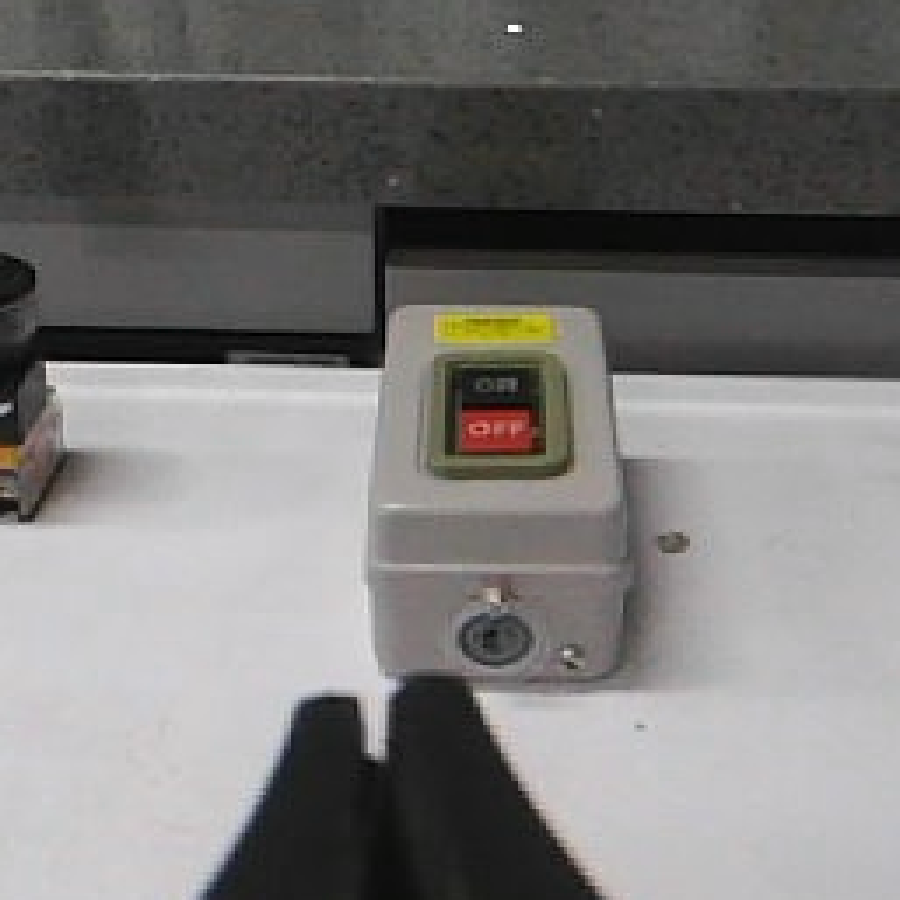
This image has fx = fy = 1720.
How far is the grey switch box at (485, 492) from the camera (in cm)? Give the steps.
Physical size ~ 5.5 cm
Edge pixels: (372, 492), (621, 492)
Size in pixels = 621 - 372 = 249 px
Distance from the camera = focal length * physical size / size in pixels = 1720 * 5.5 / 249 = 38.0 cm
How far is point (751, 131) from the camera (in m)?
0.485
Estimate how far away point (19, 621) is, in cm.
42.9
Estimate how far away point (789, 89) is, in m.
0.480
